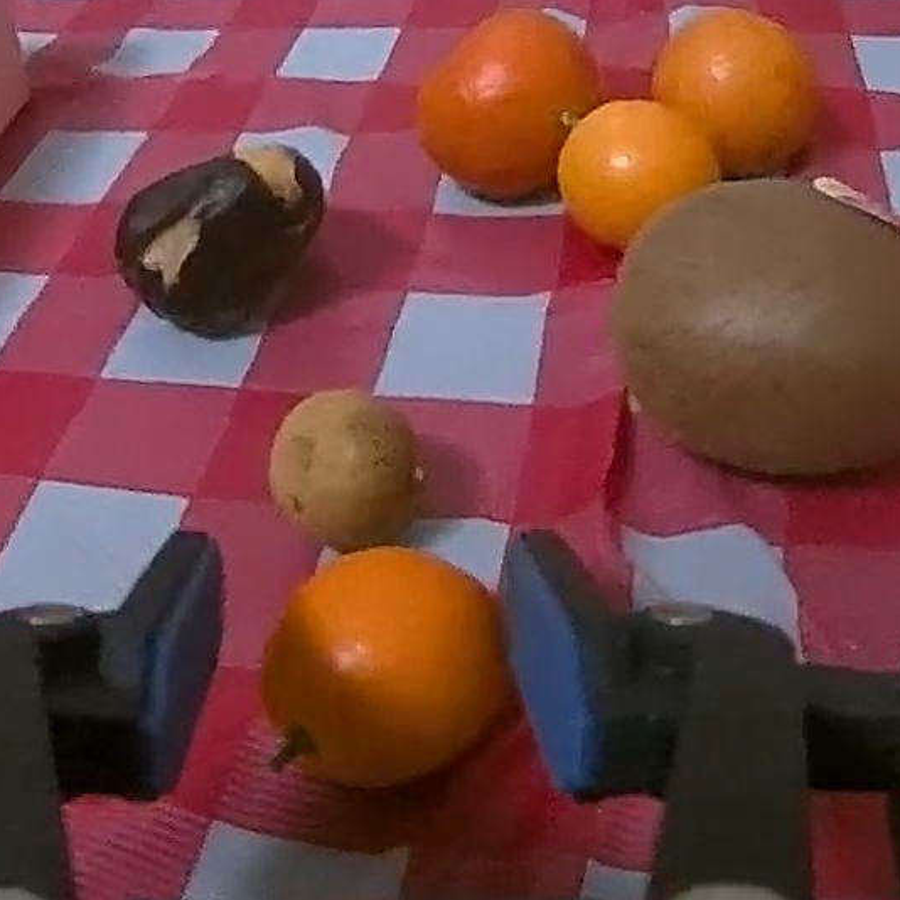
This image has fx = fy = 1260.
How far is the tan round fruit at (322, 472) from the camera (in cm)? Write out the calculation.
Physical size ≈ 2.4 cm
Edges: (266, 481), (420, 459)
Apparent size = √((420 − 266)² + (481 − 459)²) = 156 px
Depth = focal length × physical size ÷ apparent size = 1260 × 2.4 ÷ 156 = 19.4 cm
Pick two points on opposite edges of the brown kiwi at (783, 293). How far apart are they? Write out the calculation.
Physical size ≈ 4.9 cm
Edges: (773, 477), (790, 179)
Apparent size = √((790 − 773)² + (477 − 179)²) = 298 px
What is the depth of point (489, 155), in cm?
27.0
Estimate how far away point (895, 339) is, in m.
0.18
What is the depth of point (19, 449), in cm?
23.4
